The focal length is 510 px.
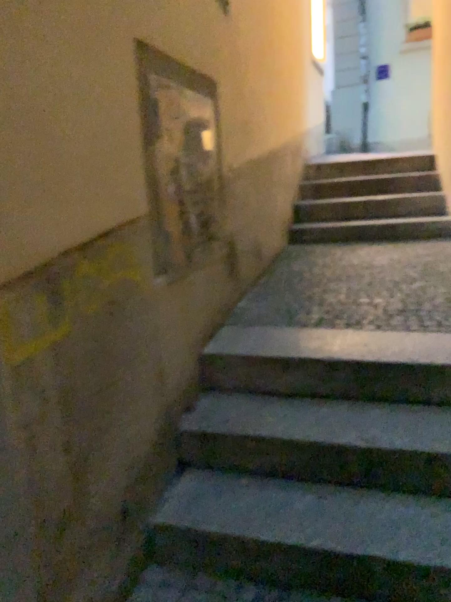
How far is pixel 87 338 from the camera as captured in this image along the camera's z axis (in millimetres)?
1451

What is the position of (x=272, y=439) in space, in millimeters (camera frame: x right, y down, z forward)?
(176, 532, 1861)

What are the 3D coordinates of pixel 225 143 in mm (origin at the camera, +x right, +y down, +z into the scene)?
(6, -871, 2936)

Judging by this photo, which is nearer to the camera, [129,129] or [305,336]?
[129,129]

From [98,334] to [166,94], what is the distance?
1.06 m

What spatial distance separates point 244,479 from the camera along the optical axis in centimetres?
187

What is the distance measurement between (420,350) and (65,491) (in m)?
1.45

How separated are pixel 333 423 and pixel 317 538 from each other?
17.9 inches

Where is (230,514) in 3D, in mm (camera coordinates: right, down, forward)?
(19, 747, 1724)

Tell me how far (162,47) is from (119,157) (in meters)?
0.60

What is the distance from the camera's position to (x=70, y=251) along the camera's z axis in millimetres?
1358

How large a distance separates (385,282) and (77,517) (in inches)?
88.5

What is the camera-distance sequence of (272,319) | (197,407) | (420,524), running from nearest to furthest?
(420,524), (197,407), (272,319)

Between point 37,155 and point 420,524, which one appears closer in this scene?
point 37,155

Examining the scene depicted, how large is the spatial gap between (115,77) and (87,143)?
314 millimetres

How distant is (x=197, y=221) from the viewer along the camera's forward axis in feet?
8.04

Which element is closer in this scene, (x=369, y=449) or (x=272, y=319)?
(x=369, y=449)

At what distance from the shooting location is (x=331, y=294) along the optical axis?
2928 millimetres

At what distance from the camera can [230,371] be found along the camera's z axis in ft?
7.03

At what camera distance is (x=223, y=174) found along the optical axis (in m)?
2.90

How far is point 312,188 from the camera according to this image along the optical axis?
497cm

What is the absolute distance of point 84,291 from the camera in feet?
4.72

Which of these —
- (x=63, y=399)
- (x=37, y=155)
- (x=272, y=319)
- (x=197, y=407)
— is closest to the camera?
(x=37, y=155)
